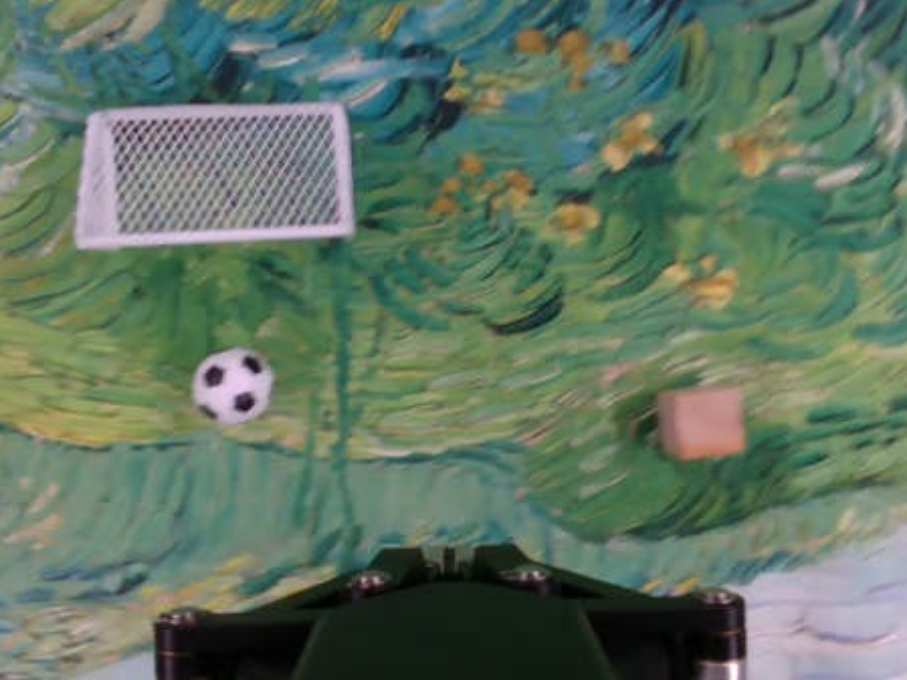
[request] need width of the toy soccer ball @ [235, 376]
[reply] 0.035 meters
